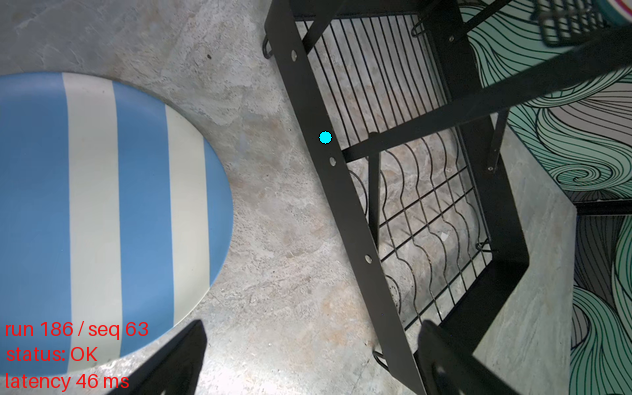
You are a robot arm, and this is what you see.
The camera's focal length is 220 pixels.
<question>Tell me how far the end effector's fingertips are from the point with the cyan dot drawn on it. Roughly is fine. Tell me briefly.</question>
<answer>approx 15 centimetres</answer>
